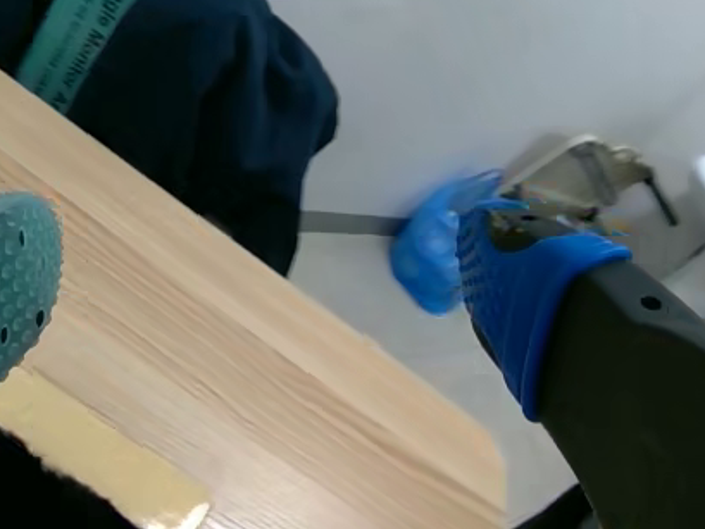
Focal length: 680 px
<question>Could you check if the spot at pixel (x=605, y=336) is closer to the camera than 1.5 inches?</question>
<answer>No.</answer>
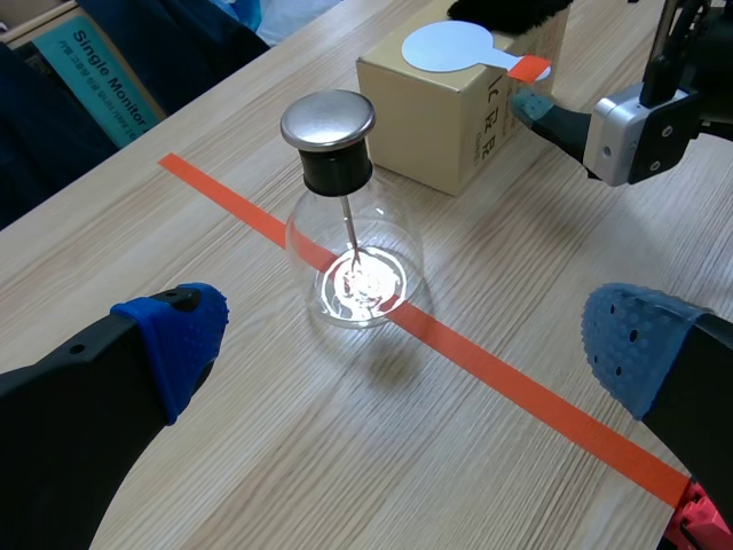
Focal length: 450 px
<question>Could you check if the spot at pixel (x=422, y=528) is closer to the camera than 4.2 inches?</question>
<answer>No.</answer>
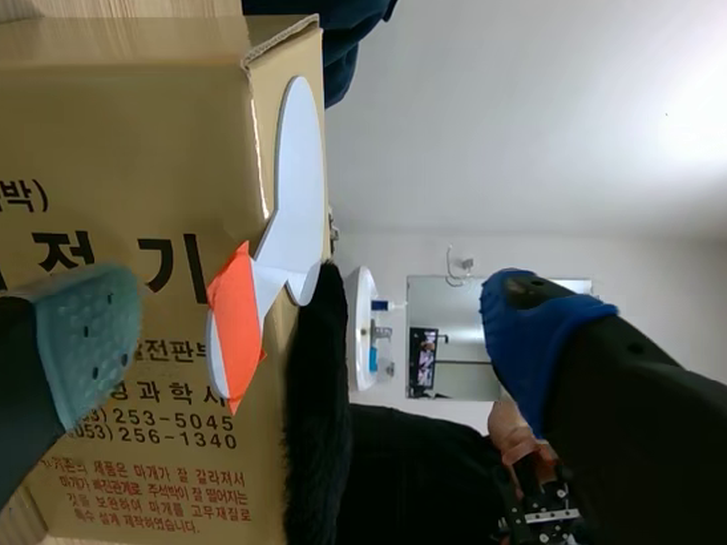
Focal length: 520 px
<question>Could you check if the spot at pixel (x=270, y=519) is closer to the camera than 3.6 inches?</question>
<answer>No.</answer>
